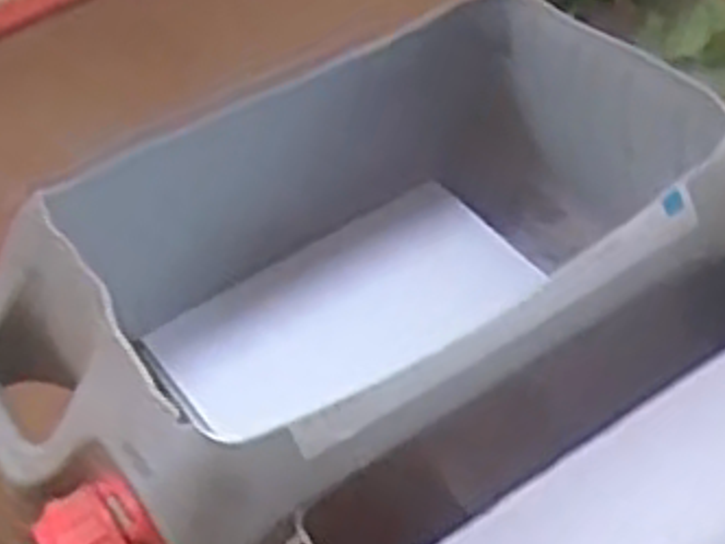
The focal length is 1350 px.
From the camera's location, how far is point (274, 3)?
824 mm

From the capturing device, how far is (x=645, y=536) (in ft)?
1.041

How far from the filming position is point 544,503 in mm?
309

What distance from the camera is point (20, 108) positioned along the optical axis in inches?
30.03

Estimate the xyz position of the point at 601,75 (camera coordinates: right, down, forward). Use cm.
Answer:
(10.0, -8.2, 56.0)

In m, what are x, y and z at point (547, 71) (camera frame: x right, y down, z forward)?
(0.083, -0.090, 0.601)

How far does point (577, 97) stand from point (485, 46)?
61 mm

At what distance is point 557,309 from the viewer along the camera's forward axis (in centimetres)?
46.3

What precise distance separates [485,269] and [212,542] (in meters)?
0.223

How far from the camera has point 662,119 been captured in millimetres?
532

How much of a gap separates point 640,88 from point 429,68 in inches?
5.00

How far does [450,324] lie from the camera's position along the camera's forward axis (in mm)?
594

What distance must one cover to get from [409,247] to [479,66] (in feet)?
0.303

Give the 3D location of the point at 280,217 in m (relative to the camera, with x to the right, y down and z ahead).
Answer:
(-0.038, -0.026, 0.641)

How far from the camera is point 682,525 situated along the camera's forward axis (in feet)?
1.052

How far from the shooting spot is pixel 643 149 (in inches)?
21.74
